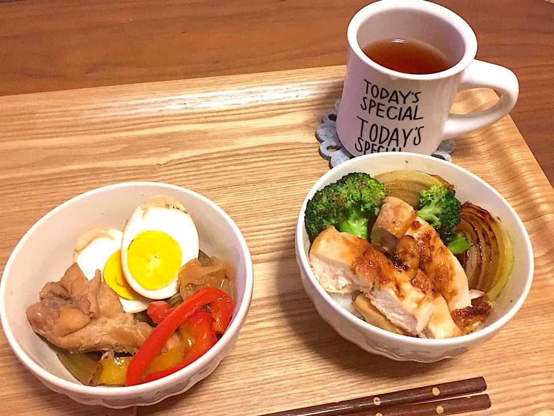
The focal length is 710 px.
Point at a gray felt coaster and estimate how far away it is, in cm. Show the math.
Pixel: (343, 155)
Endpoints: (315, 137), (453, 151)
Size in the image = √((453 − 315)² + (151 − 137)²) = 139 px
Physical size ≈ 9.7 cm
Distance = focal length × physical size ÷ size in the image = 710 × 9.7 ÷ 139 = 49.5 cm
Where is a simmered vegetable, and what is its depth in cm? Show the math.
Pixel: (175, 322)
Endpoints: (125, 379), (225, 294)
Size in the image = √((225 − 125)² + (379 − 294)²) = 131 px
Physical size ≈ 6.9 cm
Distance = focal length × physical size ÷ size in the image = 710 × 6.9 ÷ 131 = 37.4 cm
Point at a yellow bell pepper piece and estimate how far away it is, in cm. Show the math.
Pixel: (158, 363)
Endpoints: (97, 382), (194, 341)
Size in the image = √((194 − 97)² + (382 − 341)²) = 105 px
Physical size ≈ 5.4 cm
Distance = focal length × physical size ÷ size in the image = 710 × 5.4 ÷ 105 = 36.5 cm
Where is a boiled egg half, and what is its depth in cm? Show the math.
Pixel: (158, 247)
Endpoints: (146, 296), (168, 197)
Size in the image = √((168 − 146)² + (296 − 197)²) = 101 px
Physical size ≈ 5.8 cm
Distance = focal length × physical size ÷ size in the image = 710 × 5.8 ÷ 101 = 40.8 cm
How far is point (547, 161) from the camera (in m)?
0.526
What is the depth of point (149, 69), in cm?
57.0
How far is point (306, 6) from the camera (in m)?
0.652
